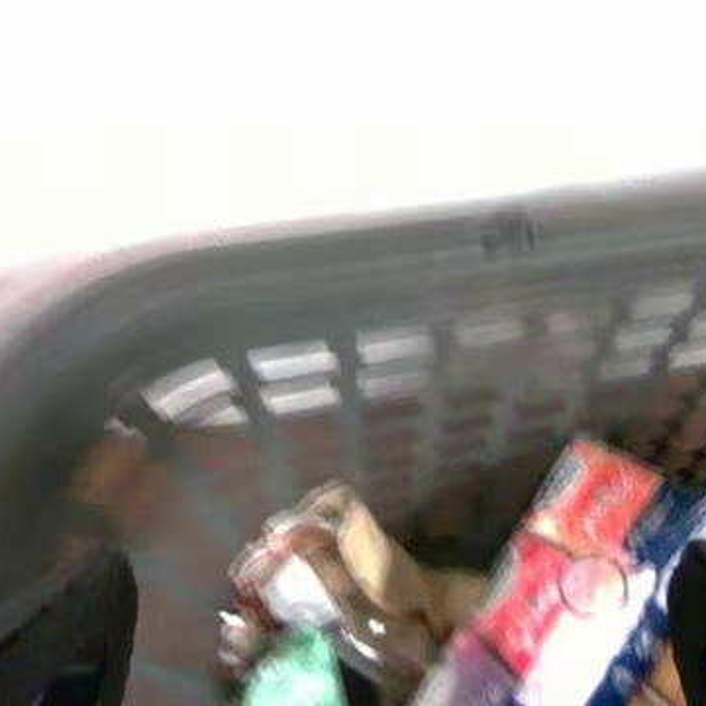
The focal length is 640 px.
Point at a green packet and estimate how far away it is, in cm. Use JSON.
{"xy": [293, 677], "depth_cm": 29.0}
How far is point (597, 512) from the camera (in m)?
0.292
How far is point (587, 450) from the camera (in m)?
0.319
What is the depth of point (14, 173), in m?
0.262
